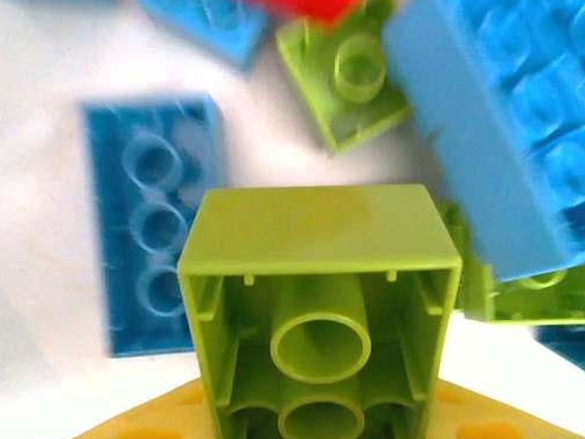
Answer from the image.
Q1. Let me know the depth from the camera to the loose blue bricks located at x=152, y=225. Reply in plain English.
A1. The camera is separated from the loose blue bricks located at x=152, y=225 by 118 mm.

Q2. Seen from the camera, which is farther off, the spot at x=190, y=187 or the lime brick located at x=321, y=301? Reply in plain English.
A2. Of the two, the spot at x=190, y=187 and the lime brick located at x=321, y=301, the farther is the spot at x=190, y=187.

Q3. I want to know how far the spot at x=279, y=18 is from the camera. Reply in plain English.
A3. The camera is separated from the spot at x=279, y=18 by 122 mm.

